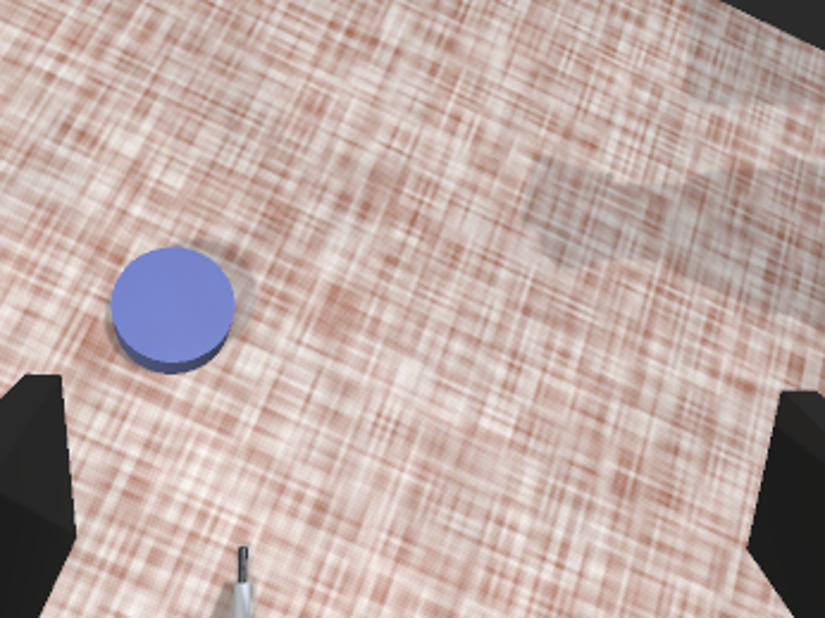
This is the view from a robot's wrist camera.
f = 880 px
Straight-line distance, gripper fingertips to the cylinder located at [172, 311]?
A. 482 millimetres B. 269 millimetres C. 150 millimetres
B. 269 millimetres
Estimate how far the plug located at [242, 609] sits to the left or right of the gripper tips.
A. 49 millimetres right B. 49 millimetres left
B. 49 millimetres left
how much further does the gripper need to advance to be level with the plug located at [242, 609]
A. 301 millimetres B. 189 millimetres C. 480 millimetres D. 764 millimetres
B. 189 millimetres
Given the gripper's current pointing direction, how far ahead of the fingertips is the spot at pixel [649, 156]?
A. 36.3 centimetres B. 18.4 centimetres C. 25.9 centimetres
A. 36.3 centimetres
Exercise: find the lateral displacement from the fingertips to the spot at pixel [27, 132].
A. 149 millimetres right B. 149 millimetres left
B. 149 millimetres left
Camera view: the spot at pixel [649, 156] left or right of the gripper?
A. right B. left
A. right
